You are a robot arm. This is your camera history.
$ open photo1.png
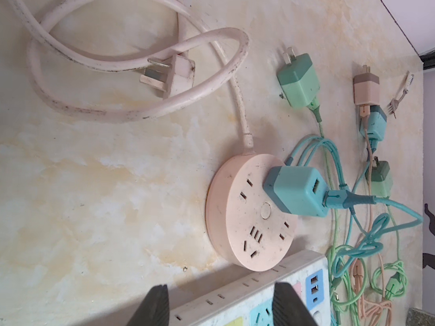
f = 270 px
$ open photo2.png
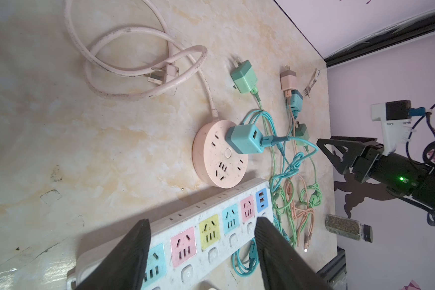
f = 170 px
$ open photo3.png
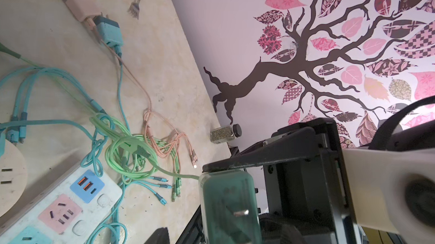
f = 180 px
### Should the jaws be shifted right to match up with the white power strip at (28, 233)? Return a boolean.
False

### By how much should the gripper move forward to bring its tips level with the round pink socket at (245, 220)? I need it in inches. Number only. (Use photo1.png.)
4.7

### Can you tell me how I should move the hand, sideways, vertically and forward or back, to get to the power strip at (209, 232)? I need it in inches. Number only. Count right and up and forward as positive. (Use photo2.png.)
(0.5, -5.0, 3.4)

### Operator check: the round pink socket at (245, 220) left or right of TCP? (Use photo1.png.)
right

